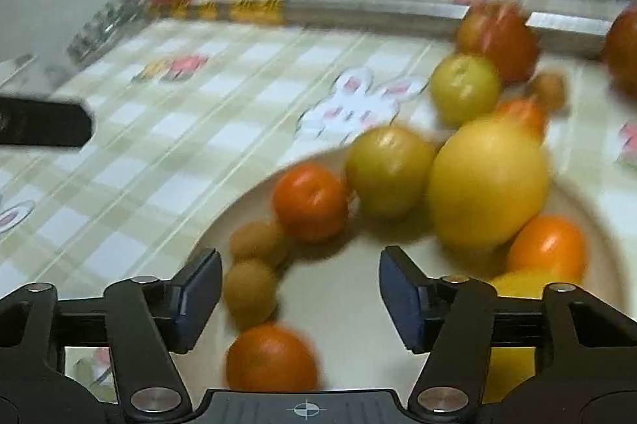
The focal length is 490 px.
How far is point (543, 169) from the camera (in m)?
0.202
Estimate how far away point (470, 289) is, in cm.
9.0
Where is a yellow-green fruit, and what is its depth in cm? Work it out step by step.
Location: (389, 170)
Opposite edges: (373, 217), (399, 125)
Apparent size = √((399 - 373)² + (217 - 125)²) = 96 px
True size ≈ 5.0 cm
Depth = focal length · true size / apparent size = 490 · 5.0 / 96 = 25.5 cm
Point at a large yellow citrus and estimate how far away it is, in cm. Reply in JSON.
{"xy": [487, 183], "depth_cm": 20.0}
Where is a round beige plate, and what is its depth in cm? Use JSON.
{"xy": [607, 261], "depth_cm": 18.3}
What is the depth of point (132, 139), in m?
0.414
